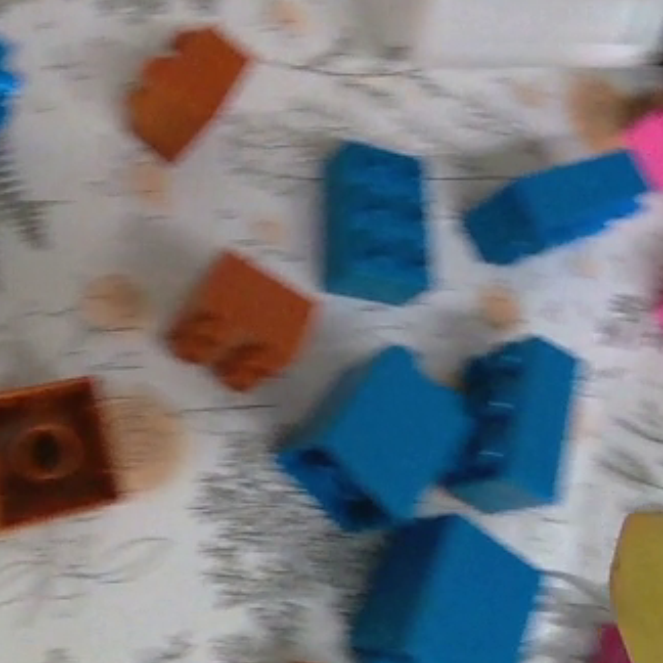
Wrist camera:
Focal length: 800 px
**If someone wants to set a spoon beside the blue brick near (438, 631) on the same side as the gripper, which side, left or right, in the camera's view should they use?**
Left

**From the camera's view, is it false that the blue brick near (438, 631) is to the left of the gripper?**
Yes

